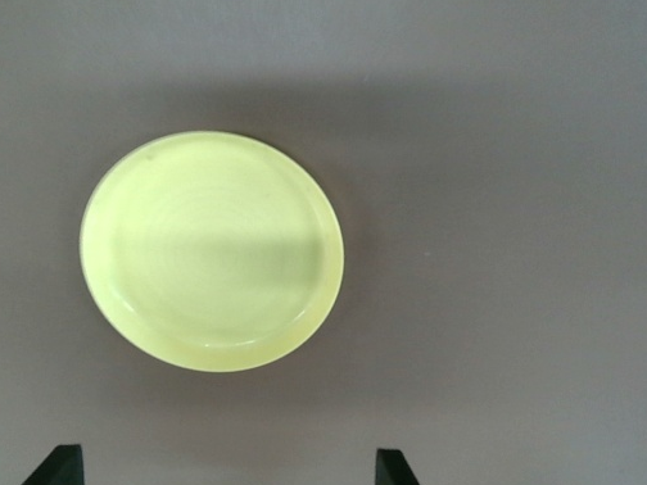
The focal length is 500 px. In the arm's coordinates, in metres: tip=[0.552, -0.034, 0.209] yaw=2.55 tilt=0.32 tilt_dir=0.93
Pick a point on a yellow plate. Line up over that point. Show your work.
Yellow plate: pixel (213, 243)
Where the gripper would land: (252, 234)
Gap right in the image ≈ -0.029 m
Gap up in the image ≈ -0.006 m
Image right, in the arm's axes = (cos(yaw), sin(yaw)) = (cos(2.55), sin(2.55)) = (-0.830, 0.558)
Image up, in the arm's axes = (-sin(yaw), cos(yaw)) = (-0.558, -0.830)
Move = gap right * image right + gap up * image up = -0.029 * (-0.830, 0.558) + (-0.006) * (-0.558, -0.830) = (0.027, -0.011) m
Target = tip + move = (0.552, -0.034) + (0.027, -0.011) = (0.579, -0.045) m
Length of the move = sqrt(0.027^2 + (-0.011)^2) = 0.029 m
Lined up before moving (within 0.02 m)? 0.029 >= 0.02, so no
